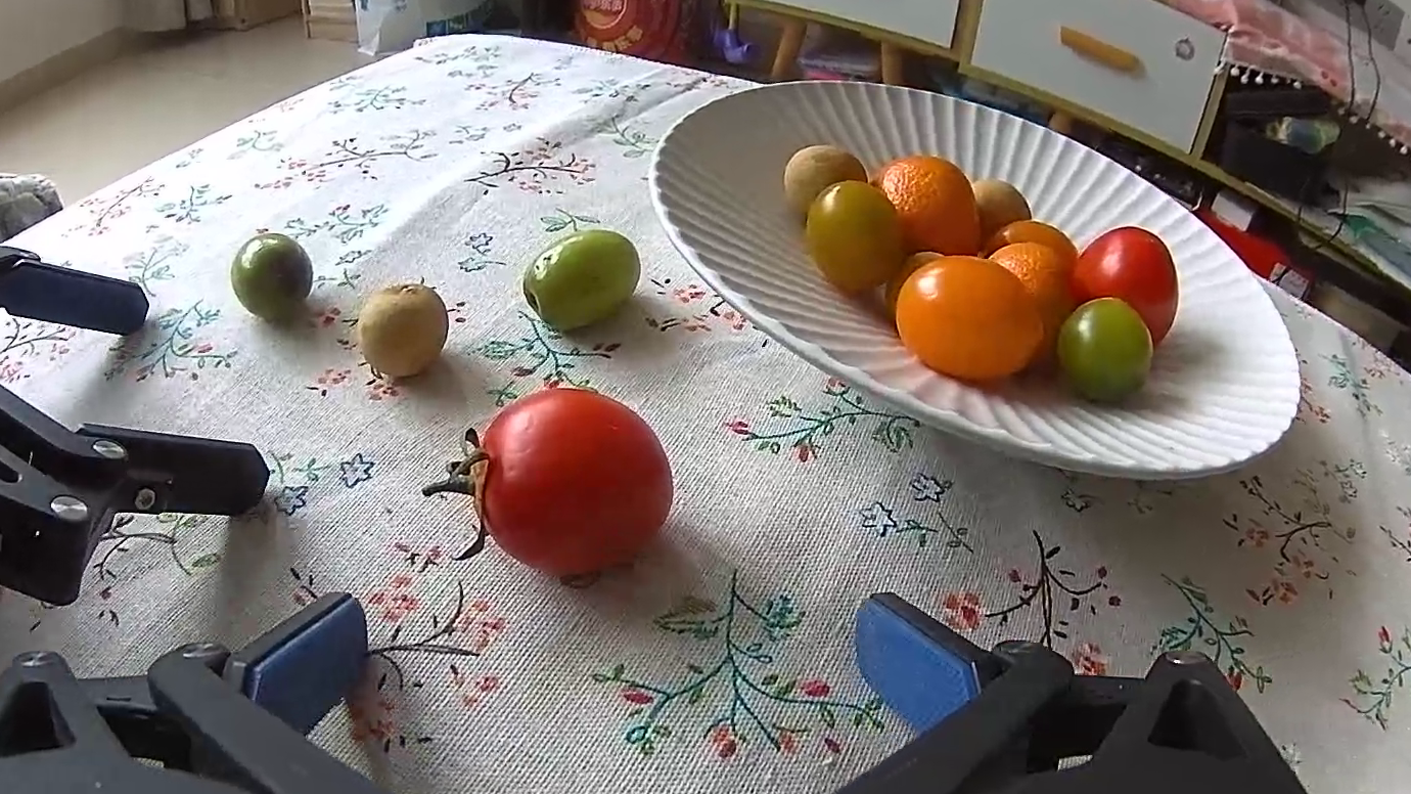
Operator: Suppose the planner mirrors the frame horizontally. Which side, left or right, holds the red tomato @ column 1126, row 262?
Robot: Left.
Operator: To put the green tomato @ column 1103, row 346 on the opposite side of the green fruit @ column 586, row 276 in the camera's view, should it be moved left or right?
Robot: Left.
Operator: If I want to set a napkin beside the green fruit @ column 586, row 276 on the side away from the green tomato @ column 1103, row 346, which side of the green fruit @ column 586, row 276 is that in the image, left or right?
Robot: Left.
